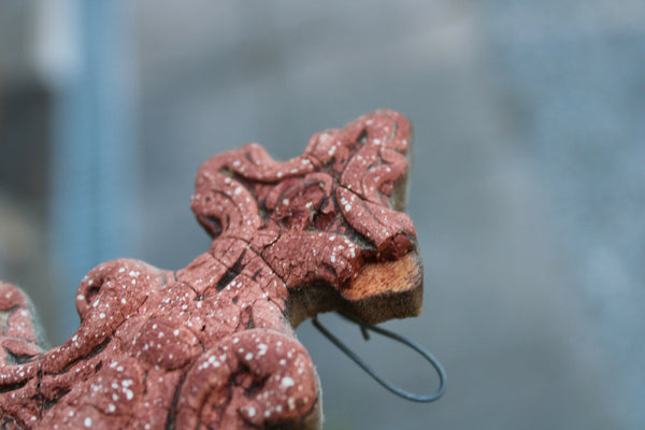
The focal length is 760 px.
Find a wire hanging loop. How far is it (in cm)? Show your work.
Position in the image: (373, 372)
Opposite edges: (314, 317), (443, 390)
Apparent size = √((443 - 314)² + (390 - 317)²) = 148 px
True size ≈ 2.7 cm
Depth = focal length × true size / apparent size = 760 × 2.7 / 148 = 13.9 cm
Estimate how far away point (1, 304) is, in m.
0.131
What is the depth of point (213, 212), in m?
0.129
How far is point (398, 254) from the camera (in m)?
0.117
